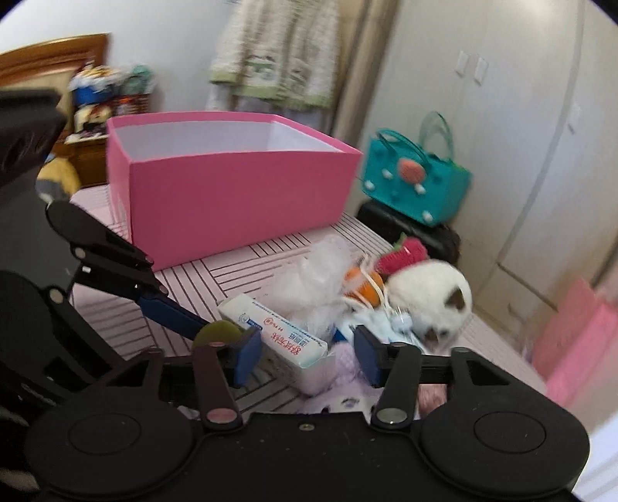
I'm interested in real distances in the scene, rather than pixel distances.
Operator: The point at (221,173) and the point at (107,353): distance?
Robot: Approx. 18.2 cm.
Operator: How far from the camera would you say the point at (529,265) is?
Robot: Approx. 76.8 cm.
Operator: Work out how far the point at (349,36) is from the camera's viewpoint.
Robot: Approx. 99.4 cm.
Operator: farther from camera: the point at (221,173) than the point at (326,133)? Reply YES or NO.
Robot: NO.
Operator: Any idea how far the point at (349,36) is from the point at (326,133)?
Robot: Approx. 53.6 cm.
